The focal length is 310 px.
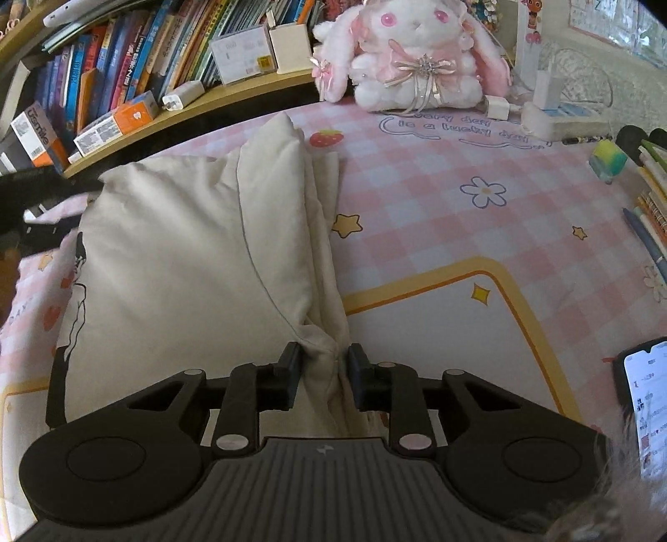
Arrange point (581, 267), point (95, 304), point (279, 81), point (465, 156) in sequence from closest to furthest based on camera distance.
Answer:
point (581, 267) < point (95, 304) < point (465, 156) < point (279, 81)

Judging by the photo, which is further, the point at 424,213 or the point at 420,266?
the point at 424,213

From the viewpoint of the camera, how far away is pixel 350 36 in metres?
0.28

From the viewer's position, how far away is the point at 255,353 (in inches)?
5.95

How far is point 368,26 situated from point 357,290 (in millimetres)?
296

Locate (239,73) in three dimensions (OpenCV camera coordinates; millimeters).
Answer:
(-123, -304, 379)

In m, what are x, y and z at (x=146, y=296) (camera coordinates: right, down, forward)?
(-0.126, 0.013, 0.199)

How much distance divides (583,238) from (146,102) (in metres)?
0.56

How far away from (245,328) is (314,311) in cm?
4.6

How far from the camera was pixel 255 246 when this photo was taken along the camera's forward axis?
0.638ft

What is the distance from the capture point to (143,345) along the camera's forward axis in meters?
0.18

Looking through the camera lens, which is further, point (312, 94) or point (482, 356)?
point (312, 94)

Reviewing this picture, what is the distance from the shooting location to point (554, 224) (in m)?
0.21

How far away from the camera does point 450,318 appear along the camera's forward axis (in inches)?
7.09

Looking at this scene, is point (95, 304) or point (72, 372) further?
point (95, 304)

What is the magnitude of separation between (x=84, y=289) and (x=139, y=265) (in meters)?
0.08

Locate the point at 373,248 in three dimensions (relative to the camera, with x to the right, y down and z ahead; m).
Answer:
(0.036, -0.022, 0.220)

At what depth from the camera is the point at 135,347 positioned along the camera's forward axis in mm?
183

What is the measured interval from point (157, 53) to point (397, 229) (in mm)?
450

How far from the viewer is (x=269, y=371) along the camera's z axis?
93mm

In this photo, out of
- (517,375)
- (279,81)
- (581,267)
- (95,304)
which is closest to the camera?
(517,375)

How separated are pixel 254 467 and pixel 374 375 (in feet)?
0.18

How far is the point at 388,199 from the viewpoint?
0.807ft
